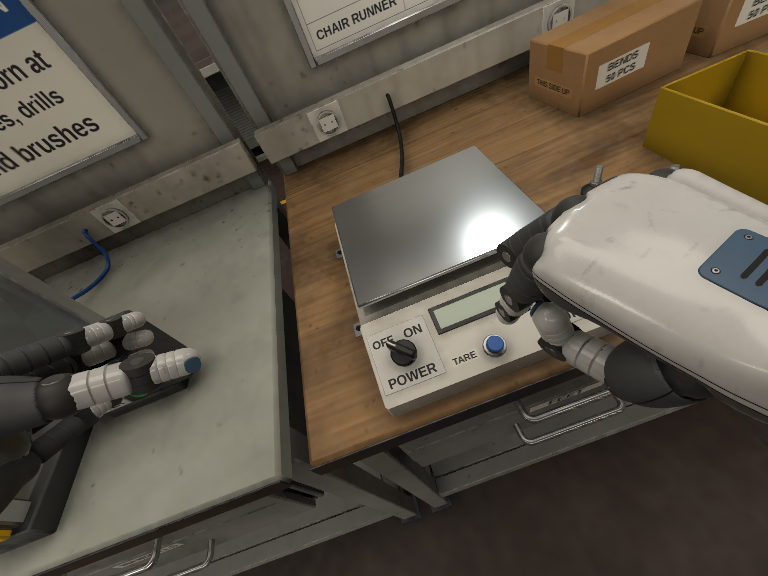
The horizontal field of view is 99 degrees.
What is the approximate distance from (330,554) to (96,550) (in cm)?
89.7

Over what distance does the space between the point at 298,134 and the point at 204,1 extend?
0.939 ft

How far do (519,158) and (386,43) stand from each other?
1.425 feet

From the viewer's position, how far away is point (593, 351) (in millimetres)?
224

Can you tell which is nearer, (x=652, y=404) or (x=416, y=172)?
(x=652, y=404)

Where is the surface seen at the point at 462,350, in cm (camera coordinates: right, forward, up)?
(9.7, 40.4, -7.7)

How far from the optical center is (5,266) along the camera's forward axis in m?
0.535

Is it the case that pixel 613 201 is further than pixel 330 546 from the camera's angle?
No

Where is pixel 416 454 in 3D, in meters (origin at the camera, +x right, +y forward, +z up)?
(0.057, 0.576, -0.292)

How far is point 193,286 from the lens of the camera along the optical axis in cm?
72.8

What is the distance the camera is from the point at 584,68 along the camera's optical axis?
61.8 centimetres

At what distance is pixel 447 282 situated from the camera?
1.469 ft

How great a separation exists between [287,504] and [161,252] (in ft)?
2.280

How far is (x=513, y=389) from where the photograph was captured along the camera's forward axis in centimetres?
40.0

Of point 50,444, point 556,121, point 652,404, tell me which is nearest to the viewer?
point 652,404

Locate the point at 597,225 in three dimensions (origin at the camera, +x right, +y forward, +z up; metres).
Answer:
(0.106, 0.164, 0.031)

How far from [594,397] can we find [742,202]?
38.7cm

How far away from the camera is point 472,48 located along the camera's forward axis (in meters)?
0.783

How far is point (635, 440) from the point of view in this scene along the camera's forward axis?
3.455 ft

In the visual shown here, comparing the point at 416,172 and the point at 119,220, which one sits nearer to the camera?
the point at 416,172

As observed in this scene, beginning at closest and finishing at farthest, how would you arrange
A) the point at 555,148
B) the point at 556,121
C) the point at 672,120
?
the point at 672,120
the point at 555,148
the point at 556,121

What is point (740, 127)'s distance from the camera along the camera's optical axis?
0.427 metres

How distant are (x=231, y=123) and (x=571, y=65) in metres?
0.768
